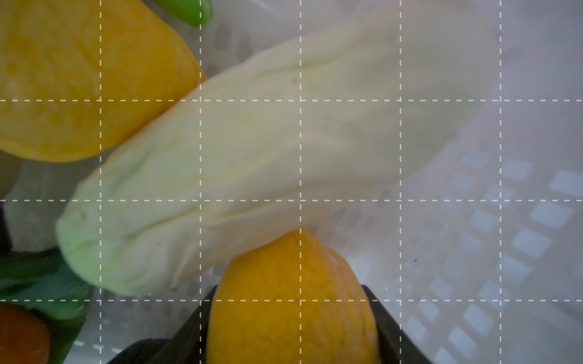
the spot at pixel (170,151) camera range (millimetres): 50
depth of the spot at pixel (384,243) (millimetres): 117
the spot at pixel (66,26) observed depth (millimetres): 42
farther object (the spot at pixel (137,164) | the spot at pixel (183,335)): spot at pixel (183,335)
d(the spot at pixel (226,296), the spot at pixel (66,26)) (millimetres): 75
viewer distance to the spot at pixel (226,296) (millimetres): 67
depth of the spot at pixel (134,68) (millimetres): 50
